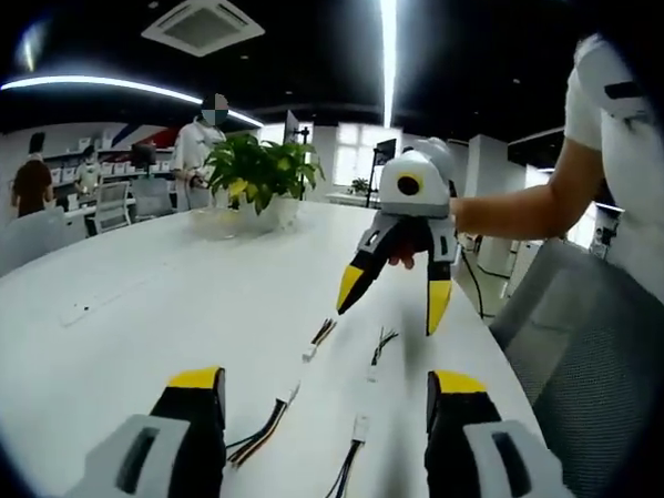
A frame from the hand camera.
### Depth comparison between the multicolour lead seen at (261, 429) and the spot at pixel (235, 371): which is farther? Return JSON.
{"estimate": "spot at pixel (235, 371)"}

